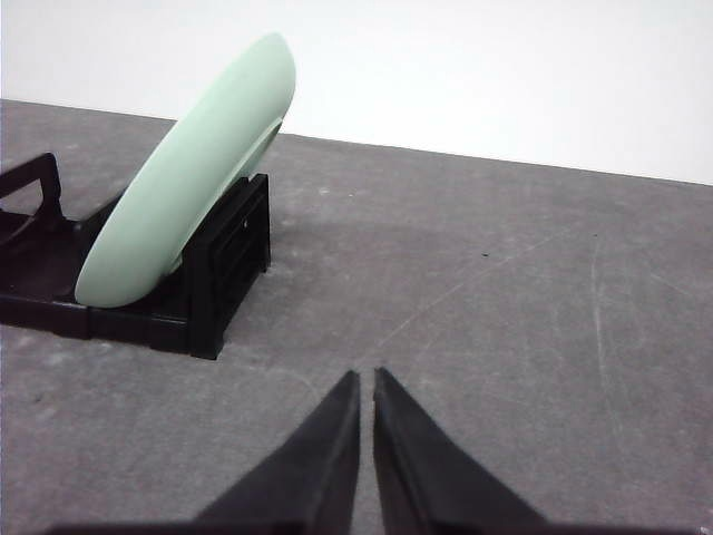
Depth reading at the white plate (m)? 0.232 m
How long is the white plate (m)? 0.173 m
